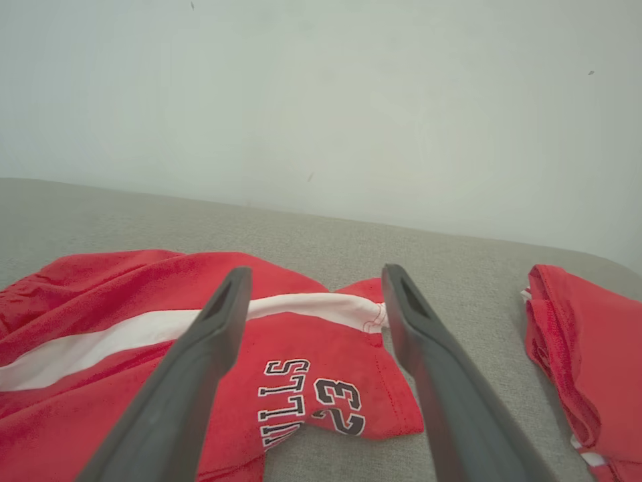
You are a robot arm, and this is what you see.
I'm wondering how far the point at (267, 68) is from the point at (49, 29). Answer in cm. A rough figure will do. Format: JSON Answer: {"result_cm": 38}
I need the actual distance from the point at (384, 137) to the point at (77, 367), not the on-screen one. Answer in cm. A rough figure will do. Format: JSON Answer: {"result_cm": 49}
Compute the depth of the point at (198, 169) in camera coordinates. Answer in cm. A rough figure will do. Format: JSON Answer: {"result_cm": 63}
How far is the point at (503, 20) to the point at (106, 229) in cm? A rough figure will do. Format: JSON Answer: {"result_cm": 55}
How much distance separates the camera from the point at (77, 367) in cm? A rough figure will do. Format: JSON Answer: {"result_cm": 20}
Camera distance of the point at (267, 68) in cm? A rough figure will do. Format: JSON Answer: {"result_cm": 52}
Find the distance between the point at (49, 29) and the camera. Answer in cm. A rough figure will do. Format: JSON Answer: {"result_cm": 56}
